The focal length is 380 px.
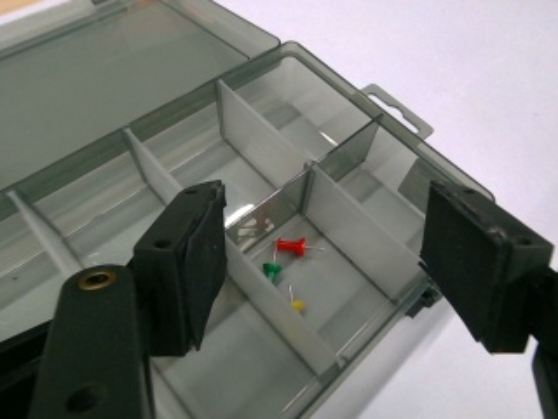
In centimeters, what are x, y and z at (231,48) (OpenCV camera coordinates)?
(-2.9, -10.0, 23.5)

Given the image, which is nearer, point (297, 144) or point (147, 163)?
point (147, 163)

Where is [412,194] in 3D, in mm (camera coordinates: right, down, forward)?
(69, -8, 192)

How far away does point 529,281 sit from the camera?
0.228 ft

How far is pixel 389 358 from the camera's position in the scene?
16.1 cm

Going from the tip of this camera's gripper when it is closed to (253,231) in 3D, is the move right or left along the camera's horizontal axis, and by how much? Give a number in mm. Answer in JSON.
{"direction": "left", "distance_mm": 27}

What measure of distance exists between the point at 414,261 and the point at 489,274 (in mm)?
70

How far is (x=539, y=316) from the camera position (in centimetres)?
6.8

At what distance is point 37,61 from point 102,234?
4.84 inches

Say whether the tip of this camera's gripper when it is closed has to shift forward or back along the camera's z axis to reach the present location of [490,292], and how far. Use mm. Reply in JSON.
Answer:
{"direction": "back", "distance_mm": 38}

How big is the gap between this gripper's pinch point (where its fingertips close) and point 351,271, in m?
0.076

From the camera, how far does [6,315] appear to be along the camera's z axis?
161mm

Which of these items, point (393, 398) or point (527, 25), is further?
point (527, 25)

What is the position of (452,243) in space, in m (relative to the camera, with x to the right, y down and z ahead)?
(0.041, 0.008, 0.087)

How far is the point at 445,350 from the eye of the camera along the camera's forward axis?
16.4 centimetres

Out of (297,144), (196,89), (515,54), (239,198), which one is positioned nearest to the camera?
(196,89)

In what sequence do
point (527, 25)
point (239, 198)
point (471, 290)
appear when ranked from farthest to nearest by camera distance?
point (527, 25) > point (239, 198) > point (471, 290)

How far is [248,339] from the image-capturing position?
162 mm

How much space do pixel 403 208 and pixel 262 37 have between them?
12.3 centimetres

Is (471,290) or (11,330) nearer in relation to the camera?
(471,290)

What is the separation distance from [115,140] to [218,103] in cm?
5.2

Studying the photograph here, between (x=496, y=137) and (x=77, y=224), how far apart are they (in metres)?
0.242

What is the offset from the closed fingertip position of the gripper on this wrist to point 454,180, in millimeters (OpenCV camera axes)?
(62, -15, 55)

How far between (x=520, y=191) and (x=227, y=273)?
0.172 m

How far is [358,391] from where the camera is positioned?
6.07 inches

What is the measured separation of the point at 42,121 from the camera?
0.685 ft

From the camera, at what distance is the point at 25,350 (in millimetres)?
64
